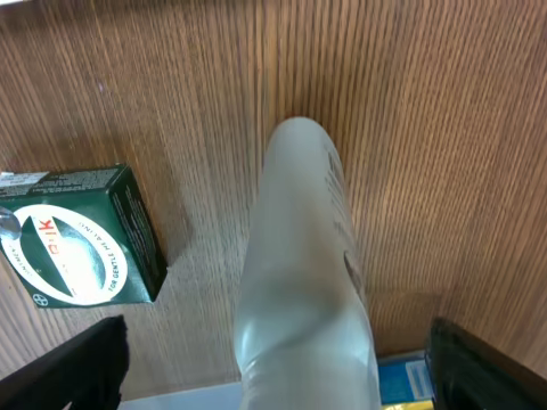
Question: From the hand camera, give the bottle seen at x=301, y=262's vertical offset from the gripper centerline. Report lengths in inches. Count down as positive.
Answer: -1.2

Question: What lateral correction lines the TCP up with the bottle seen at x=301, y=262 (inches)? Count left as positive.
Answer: -0.2

